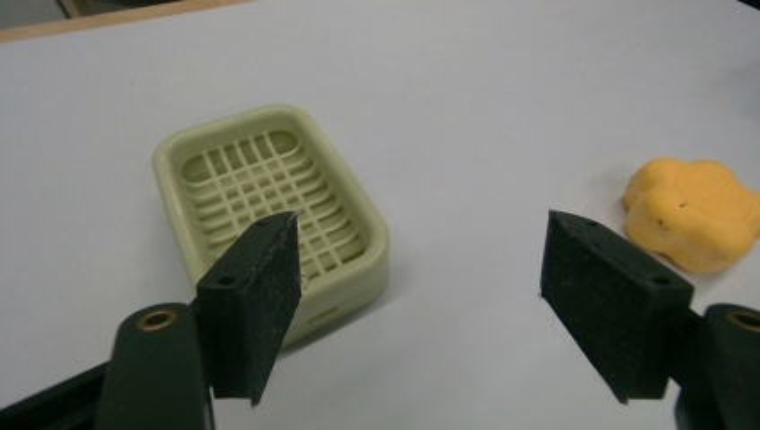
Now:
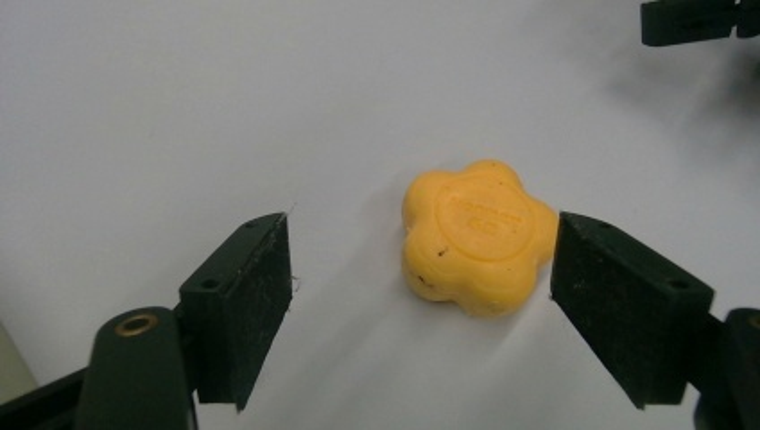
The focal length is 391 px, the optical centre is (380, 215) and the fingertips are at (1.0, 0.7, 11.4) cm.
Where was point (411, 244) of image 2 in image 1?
[653, 197]
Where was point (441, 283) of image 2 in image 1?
[676, 228]
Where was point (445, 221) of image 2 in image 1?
[682, 187]
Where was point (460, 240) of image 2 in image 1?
[696, 201]
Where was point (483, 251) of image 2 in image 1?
[714, 211]
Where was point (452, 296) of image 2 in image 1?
[675, 245]
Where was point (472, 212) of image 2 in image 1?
[703, 187]
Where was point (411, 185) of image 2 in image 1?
[646, 165]
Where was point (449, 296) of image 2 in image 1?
[671, 244]
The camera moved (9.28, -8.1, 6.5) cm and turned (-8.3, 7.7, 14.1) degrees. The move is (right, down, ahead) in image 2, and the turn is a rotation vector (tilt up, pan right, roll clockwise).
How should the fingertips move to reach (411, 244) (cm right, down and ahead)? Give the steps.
In image 1: (653, 197)
Lens distortion: small
Without the rotation = (653, 197) rotated by (8.3, -7.7, -14.1) degrees = (569, 87)
Disparity in x = 569 - 411 = 158 px
Pixels from centre = 569 - 380 = 189 px
Depth = (focal length · move right - pixels from centre · move ahead) / disparity = (391 · 9.28 - 189 · 6.5) / 158 = (3628.48 - 1228.5) / 158 = 2399.98 / 158 = 15.2 cm
Right of the camera = (x - centre x) · depth / focal length = (411 - 380) · 15.2 / 391 = 1.2 cm
Down from the camera = (y - centre y) · depth / focal length = (244 - 215) · 15.2 / 391 = 1.1 cm
Offset = (right, down, depth) - fingertips = (1.2, 1.1, 15.2) - (1.0, 0.7, 11.4) = (0.2, 0.4, 3.8) cm
Between the fingers? no
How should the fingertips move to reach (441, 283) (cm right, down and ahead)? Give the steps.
In image 1: (676, 228)
Lens distortion: small
Without the rotation = (676, 228) rotated by (8.3, -7.7, -14.1) degrees = (593, 111)
Disparity in y = 111 - 283 = -172 px
Pixels from centre = 111 - 215 = -104 px
Depth = (focal length · move down - pixels from centre · move ahead) / disparity = (391 · (-8.1) - (-104) · 6.5) / (-172) = (-3167.1 - (-676)) / (-172) = -2491.1 / (-172) = 14.5 cm
Right of the camera = (x - centre x) · depth / focal length = (441 - 380) · 14.5 / 391 = 2.3 cm
Down from the camera = (y - centre y) · depth / focal length = (283 - 215) · 14.5 / 391 = 2.5 cm
Offset = (right, down, depth) - fingertips = (2.3, 2.5, 14.5) - (1.0, 0.7, 11.4) = (1.3, 1.8, 3.1) cm
Between the fingers? no
